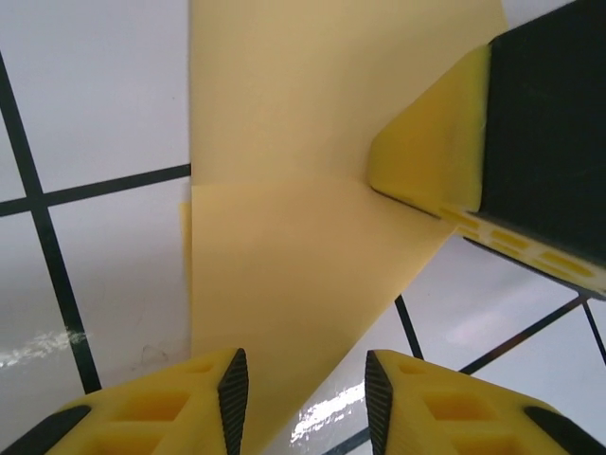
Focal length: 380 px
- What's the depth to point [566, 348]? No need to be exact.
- 17 cm
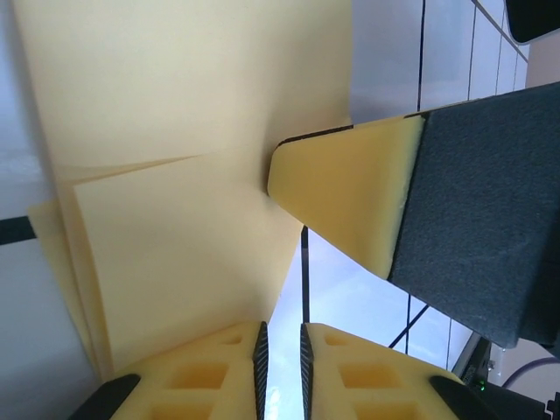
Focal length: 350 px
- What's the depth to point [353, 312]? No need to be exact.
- 15 cm
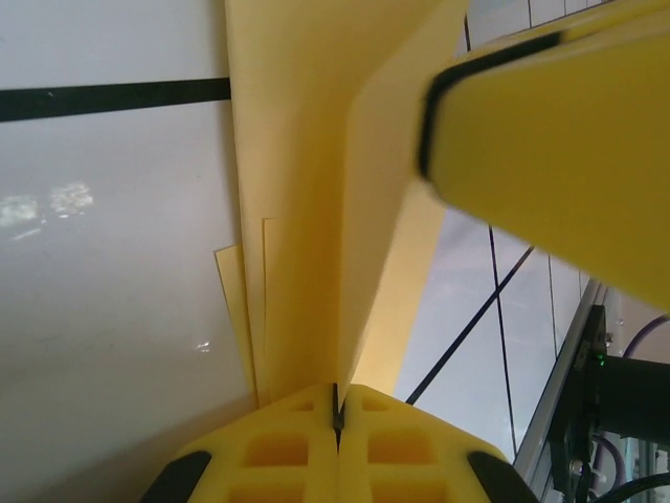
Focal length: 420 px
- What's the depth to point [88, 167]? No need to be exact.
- 6 cm
